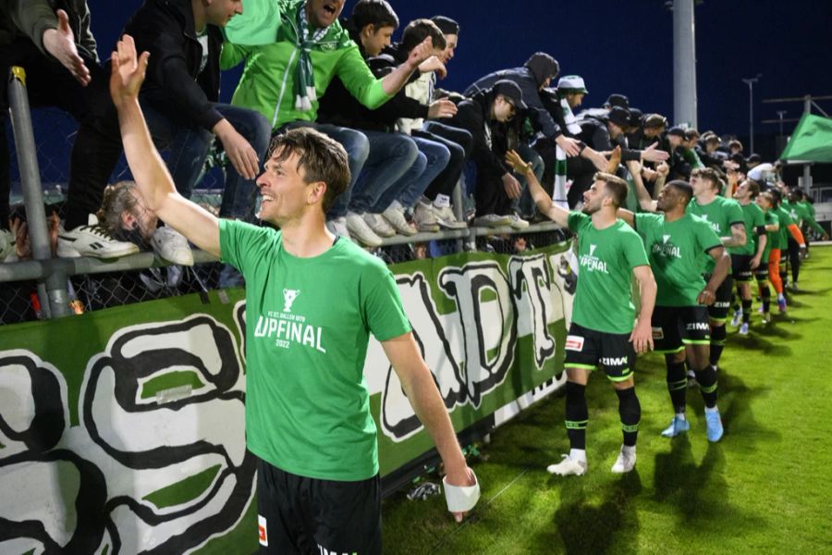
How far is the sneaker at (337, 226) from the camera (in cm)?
426.6
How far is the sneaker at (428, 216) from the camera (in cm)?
537.1
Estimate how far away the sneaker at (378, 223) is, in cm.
464.1
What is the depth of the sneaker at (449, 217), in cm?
557.0
